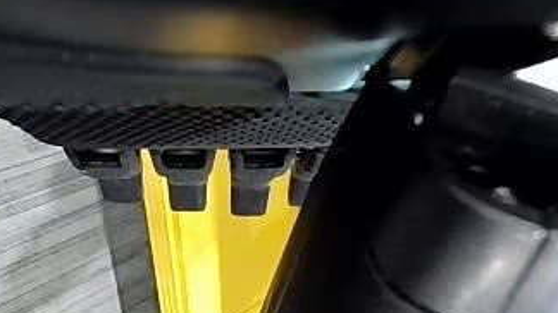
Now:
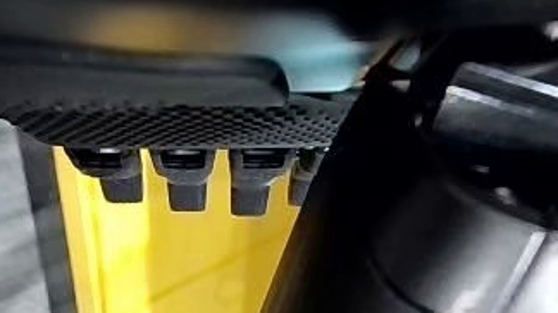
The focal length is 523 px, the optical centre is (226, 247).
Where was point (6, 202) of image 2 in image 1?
[94, 262]
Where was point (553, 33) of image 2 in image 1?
on the gripper
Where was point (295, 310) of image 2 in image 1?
on the gripper
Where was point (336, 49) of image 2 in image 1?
on the gripper
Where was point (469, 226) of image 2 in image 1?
on the gripper
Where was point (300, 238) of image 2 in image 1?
on the gripper
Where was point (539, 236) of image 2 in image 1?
on the gripper
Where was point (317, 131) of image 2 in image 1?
on the gripper
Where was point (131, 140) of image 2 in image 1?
on the gripper
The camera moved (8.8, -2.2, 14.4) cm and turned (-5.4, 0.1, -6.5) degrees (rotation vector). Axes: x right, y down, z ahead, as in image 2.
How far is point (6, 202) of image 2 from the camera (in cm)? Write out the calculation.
In image 1: (94, 262)
Lens distortion: small
Corrected for the turn = (94, 262) rotated by (5.4, -0.1, 6.5) degrees = (95, 198)
Parallax in x = 95 - 6 = 89 px
Pixels from centre = 95 - 226 = -131 px
Depth = (focal length * move right - pixels from centre * move ahead) / parallax = (523 * 8.8 - (-131) * 14.4) / 89 = (4602.4 - (-1886.4)) / 89 = 6488.8 / 89 = 72.9 cm
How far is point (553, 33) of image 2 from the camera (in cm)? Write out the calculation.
In image 1: it moves with the camera, so can't triangulate
Estimated depth ≈ 4.9 cm
